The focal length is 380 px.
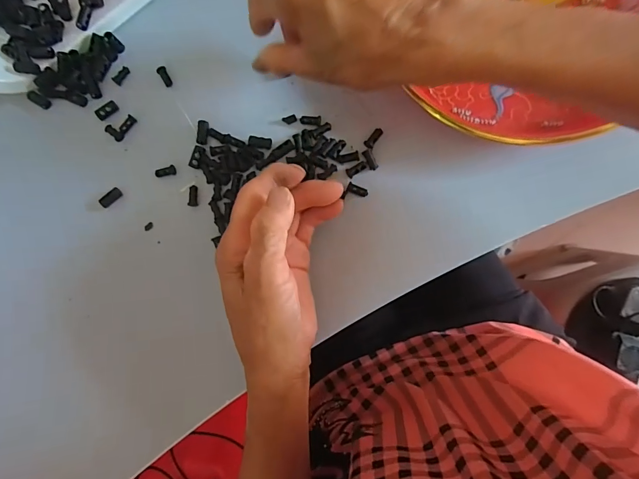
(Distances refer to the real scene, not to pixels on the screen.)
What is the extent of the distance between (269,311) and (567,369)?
0.24 m

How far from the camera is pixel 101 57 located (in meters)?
0.30

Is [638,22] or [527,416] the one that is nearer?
[638,22]

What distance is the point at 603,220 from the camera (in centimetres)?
119.5

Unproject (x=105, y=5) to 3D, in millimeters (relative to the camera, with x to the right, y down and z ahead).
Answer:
(-179, -195, 301)

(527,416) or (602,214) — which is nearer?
(527,416)

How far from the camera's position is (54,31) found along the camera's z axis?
0.30 m

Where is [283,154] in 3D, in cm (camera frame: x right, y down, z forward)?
(-3.0, -6.7, 29.7)

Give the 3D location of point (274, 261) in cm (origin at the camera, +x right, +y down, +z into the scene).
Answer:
(-2.6, 1.2, 21.1)

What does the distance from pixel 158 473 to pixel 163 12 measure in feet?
1.85

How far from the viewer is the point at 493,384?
1.058 feet

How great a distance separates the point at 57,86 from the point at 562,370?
47.2 centimetres

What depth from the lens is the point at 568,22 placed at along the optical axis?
0.19 m

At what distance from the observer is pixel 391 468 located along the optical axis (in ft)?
0.86

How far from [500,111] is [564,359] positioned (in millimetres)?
197

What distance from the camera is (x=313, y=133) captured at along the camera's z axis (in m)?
0.30

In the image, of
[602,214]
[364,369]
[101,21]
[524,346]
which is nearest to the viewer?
[101,21]

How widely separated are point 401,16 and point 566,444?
10.00 inches

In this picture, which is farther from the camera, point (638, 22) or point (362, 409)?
point (362, 409)

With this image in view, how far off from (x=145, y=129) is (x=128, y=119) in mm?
15

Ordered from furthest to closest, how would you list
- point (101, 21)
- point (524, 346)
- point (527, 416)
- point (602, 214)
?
point (602, 214)
point (524, 346)
point (101, 21)
point (527, 416)

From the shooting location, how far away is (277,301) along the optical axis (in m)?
0.21

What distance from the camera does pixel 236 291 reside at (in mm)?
219
